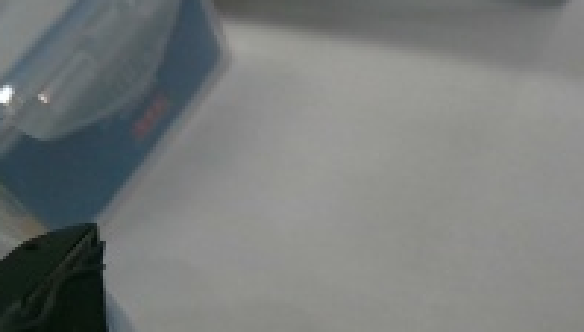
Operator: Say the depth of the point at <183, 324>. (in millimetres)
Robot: ~195 mm
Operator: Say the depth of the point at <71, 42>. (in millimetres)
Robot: ~190 mm
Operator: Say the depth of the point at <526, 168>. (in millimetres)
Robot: ~200 mm
